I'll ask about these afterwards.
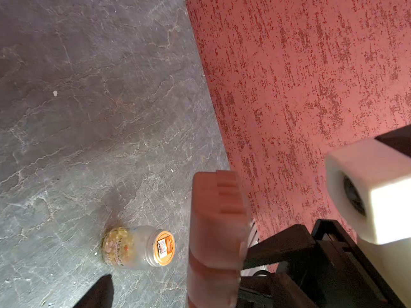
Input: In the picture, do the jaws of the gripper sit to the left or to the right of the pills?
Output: right
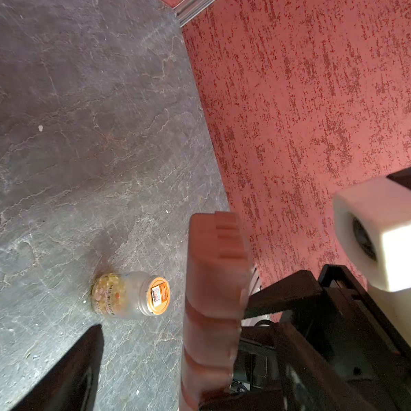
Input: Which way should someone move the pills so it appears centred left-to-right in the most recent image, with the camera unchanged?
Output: right
